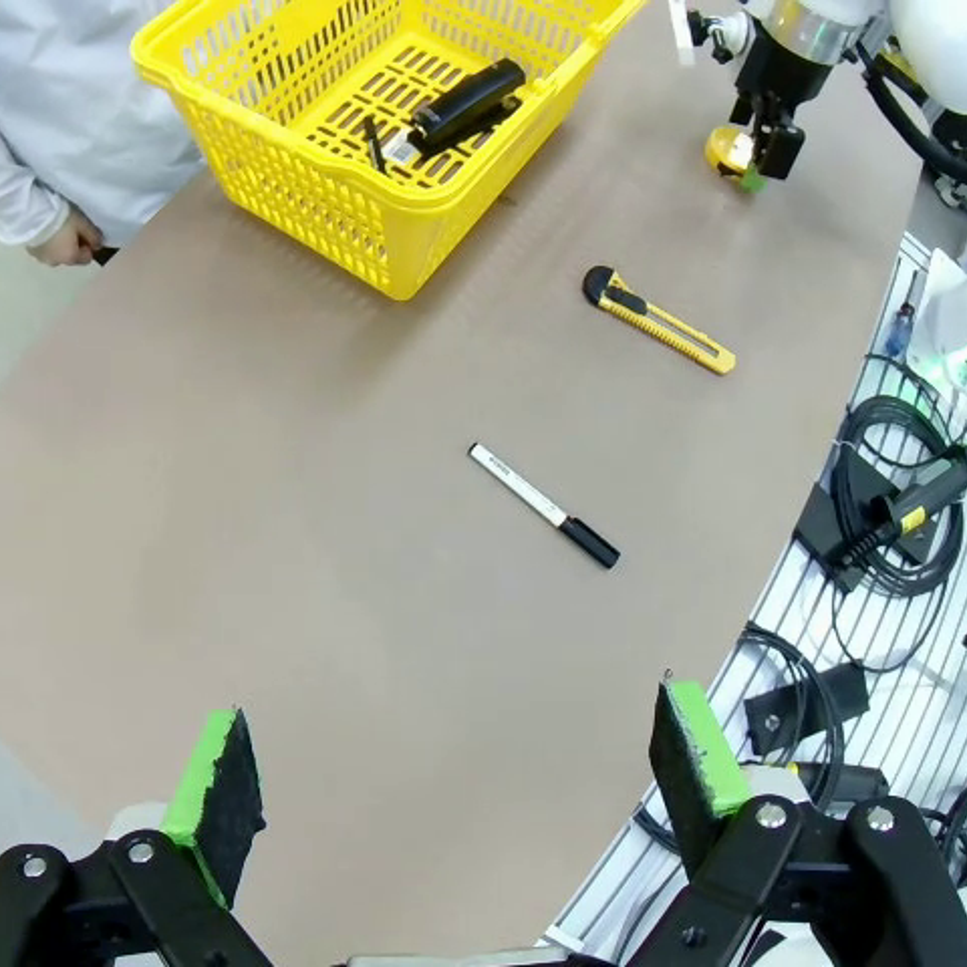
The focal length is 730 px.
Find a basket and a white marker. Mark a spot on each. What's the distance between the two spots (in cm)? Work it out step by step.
Basket: pixel (277, 81), depth ≈ 54.1 cm
White marker: pixel (591, 542), depth ≈ 52.0 cm
Difference in the image plane ≈ 45.2 cm
Depth difference = 54.1 - 52.0 = 2.1 cm
Total distance = √(difference in the image plane² + depth difference²) = √(45.2² + 2.1²) = 45.2 cm
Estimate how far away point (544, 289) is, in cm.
58.0
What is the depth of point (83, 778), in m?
0.468
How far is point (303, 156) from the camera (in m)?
0.387
